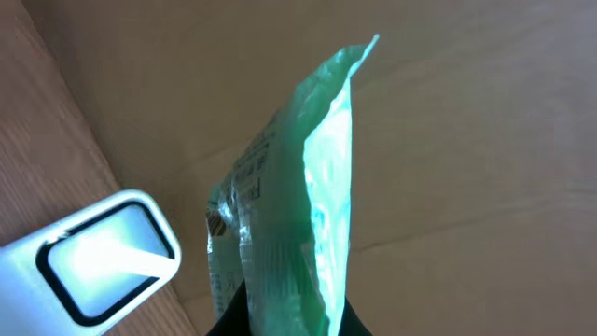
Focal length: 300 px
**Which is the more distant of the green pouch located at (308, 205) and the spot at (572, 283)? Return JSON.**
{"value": "spot at (572, 283)"}

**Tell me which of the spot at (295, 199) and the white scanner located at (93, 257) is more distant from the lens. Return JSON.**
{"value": "white scanner located at (93, 257)"}

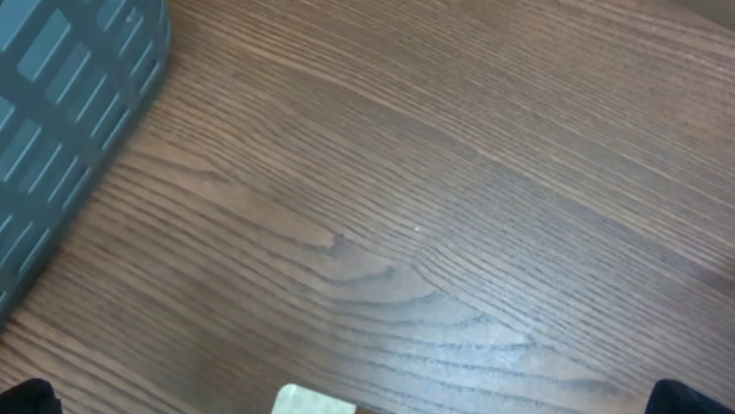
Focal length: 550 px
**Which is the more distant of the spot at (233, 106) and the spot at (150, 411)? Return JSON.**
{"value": "spot at (233, 106)"}

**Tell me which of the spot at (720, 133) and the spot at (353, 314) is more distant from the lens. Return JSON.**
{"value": "spot at (720, 133)"}

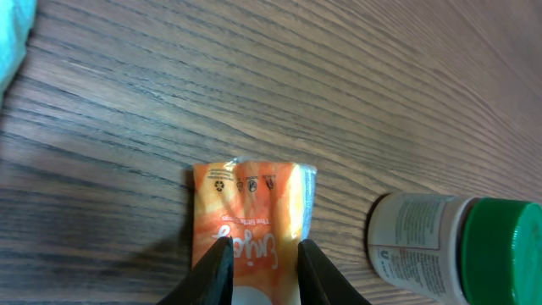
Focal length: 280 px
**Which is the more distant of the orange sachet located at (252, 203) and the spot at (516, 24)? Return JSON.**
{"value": "spot at (516, 24)"}

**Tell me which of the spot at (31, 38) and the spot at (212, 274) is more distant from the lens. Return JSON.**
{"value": "spot at (31, 38)"}

